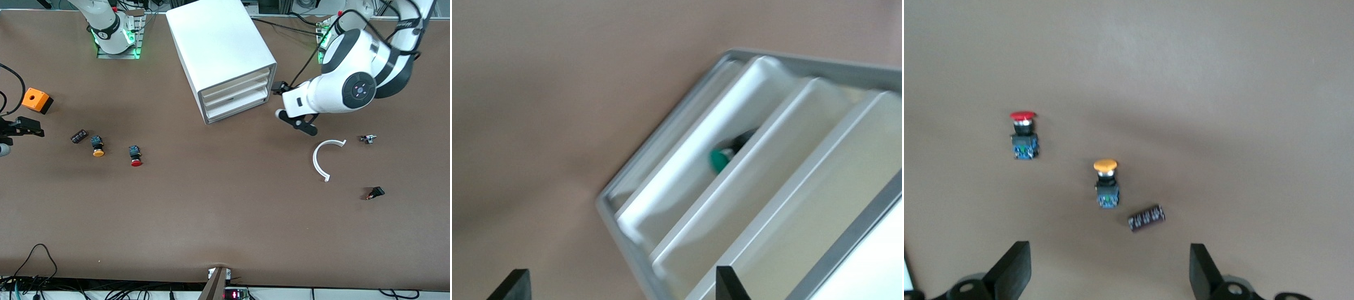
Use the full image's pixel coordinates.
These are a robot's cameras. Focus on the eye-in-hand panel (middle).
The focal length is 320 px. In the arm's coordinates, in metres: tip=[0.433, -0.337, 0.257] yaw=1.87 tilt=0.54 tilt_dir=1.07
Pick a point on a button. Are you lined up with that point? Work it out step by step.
Button: at (721, 158)
Spot straight below the gripper: (551, 118)
Error right in the picture: about 0.181 m
Error up in the picture: about -0.045 m
Picture right, in the arm's axes = (cos(yaw), sin(yaw)) = (cos(1.87), sin(1.87)) = (-0.295, 0.956)
Picture up, in the arm's axes = (-sin(yaw), cos(yaw)) = (-0.956, -0.295)
Move = error right * picture right + error up * picture up = 0.181 * (-0.295, 0.956) + (-0.045) * (-0.956, -0.295) = (-0.010, 0.186) m
New position = tip + move = (0.433, -0.337) + (-0.010, 0.186) = (0.423, -0.151) m
Length of the move = sqrt((-0.010)^2 + 0.186^2) = 0.186 m
Lined up (within 0.02 m)? 0.186 >= 0.02, so no
